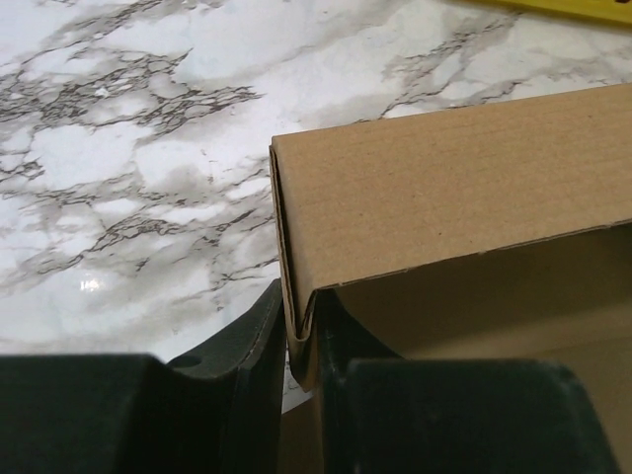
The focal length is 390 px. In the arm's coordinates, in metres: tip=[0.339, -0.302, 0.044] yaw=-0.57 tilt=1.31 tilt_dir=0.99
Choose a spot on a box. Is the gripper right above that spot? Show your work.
Box: at (466, 229)
Going straight down, the gripper lands at: (302, 290)
Gap right in the image ≈ 0.046 m
Gap up in the image ≈ 0.002 m
Image right, in the arm's axes = (cos(yaw), sin(yaw)) = (cos(-0.57), sin(-0.57)) = (0.842, -0.540)
Image up, in the arm's axes = (-sin(yaw), cos(yaw)) = (0.540, 0.842)
Move = gap right · image right + gap up · image up = 0.046 · (0.842, -0.540) + 0.002 · (0.540, 0.842) = (0.040, -0.023) m
Target = tip + move = (0.339, -0.302) + (0.040, -0.023) = (0.379, -0.325) m
Distance to move = √(0.040² + (-0.023)²) = 0.046 m
Lined up (within 0.02 m)? 0.046 ≥ 0.02, so no
